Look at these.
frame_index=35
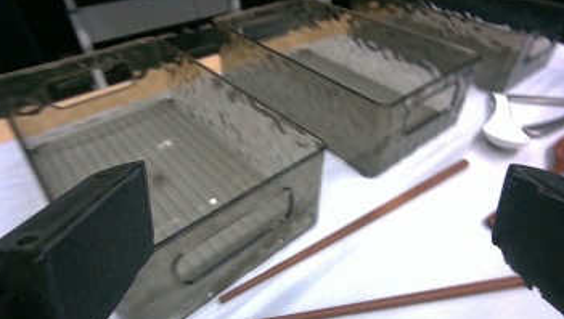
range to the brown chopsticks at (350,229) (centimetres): 26.9
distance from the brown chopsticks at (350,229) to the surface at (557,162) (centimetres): 21.7
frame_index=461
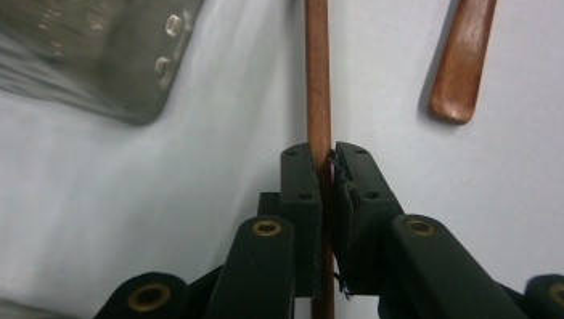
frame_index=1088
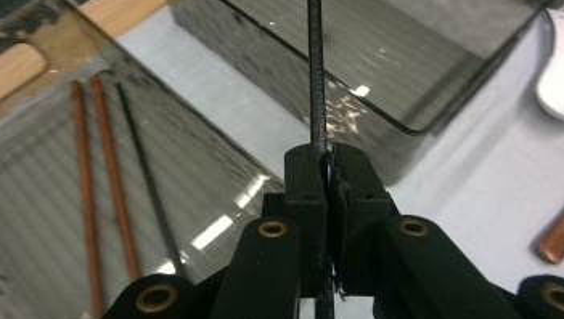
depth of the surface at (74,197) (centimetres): 25.6
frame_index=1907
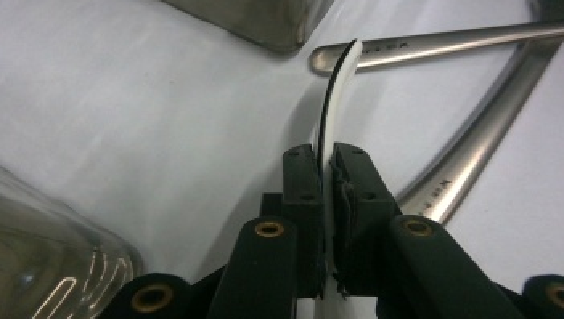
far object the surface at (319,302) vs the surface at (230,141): surface at (230,141)
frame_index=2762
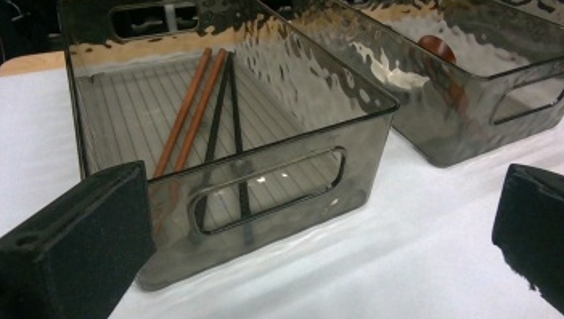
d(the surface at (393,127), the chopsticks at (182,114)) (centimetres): 17.9
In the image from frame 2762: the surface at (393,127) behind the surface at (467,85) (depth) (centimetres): 8.0
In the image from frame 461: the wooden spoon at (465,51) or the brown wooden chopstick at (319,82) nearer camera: brown wooden chopstick
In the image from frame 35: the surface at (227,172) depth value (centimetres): 32.2
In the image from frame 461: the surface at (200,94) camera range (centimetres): 13.1
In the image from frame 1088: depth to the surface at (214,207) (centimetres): 24.6
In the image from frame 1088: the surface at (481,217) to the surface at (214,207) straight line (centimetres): 18.3
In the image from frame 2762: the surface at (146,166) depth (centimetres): 25.7
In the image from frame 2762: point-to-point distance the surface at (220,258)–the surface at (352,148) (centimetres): 9.4
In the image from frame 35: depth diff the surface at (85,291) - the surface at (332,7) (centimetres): -39.7
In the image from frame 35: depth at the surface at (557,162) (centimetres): 31.8
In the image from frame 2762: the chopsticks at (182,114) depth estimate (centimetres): 29.4
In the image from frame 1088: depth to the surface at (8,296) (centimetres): 22.1
